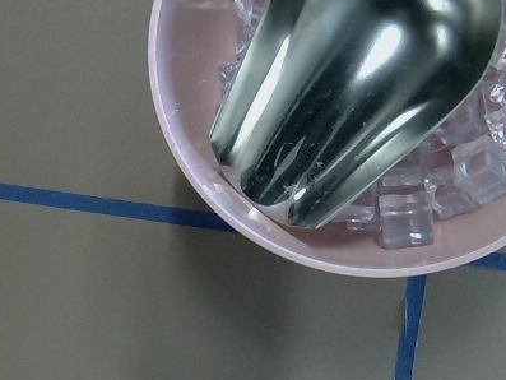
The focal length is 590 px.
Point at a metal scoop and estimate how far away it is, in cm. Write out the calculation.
Pixel: (374, 40)
Endpoints: (260, 23), (447, 114)
Size in pixels = sqrt((447 - 260)^2 + (114 - 23)^2) = 208 px
True size ≈ 9.4 cm
Distance = focal length * true size / size in pixels = 590 * 9.4 / 208 = 26.7 cm
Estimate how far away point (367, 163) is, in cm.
27.1
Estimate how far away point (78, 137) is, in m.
0.362
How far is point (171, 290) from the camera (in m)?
0.353
